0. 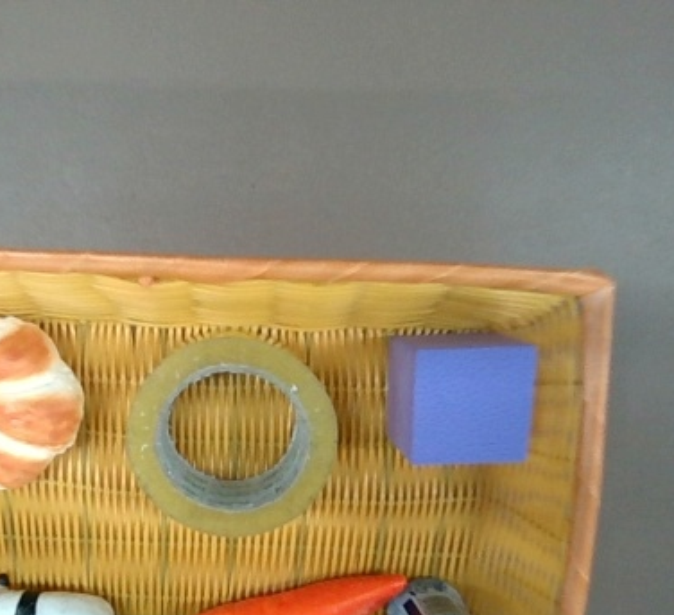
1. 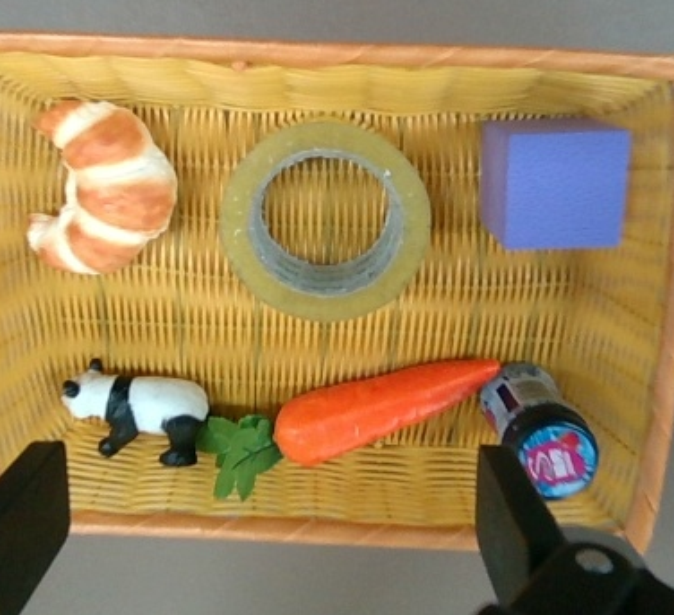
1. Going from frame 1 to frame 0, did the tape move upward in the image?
no
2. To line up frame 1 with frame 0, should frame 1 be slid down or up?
down
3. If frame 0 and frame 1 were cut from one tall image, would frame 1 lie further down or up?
down
